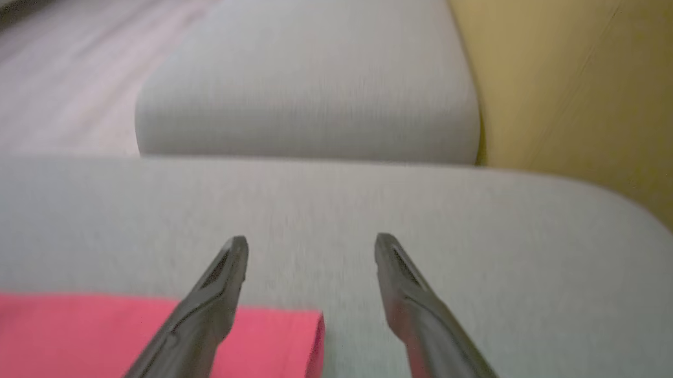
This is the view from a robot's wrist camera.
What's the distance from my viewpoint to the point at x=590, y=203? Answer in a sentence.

In this image, the depth of the point at x=590, y=203 is roughly 311 millimetres.

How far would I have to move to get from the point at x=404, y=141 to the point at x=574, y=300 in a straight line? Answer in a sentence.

Measured point to point, the point at x=404, y=141 and the point at x=574, y=300 are 288 millimetres apart.

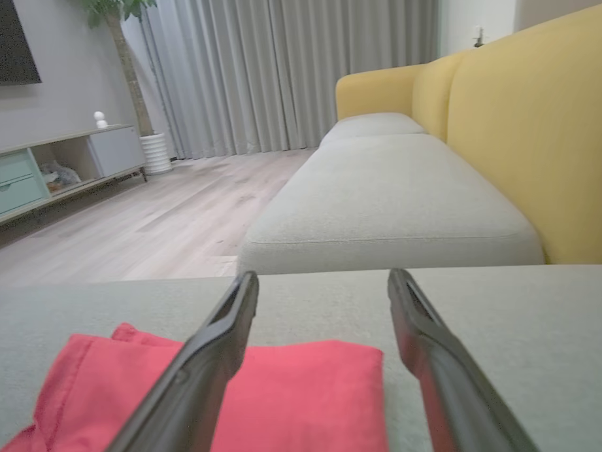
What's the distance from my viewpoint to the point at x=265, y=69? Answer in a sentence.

In this image, the depth of the point at x=265, y=69 is roughly 3476 millimetres.

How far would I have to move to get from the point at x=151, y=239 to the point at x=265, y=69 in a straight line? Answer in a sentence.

Measured point to point, the point at x=151, y=239 and the point at x=265, y=69 are 2502 millimetres apart.

